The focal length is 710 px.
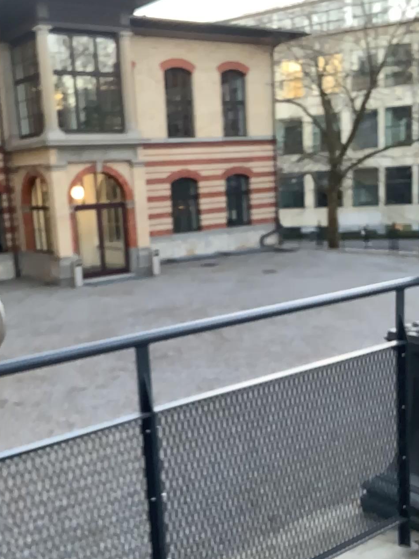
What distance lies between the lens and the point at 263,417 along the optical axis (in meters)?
2.15

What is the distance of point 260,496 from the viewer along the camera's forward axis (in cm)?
217

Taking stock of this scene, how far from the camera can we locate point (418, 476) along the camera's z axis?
2.72 metres

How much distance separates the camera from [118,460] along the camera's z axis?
1.84 metres

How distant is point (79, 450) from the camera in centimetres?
175

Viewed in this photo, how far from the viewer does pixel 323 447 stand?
233 centimetres

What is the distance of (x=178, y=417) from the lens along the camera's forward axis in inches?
76.6

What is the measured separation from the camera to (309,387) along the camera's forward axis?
227cm
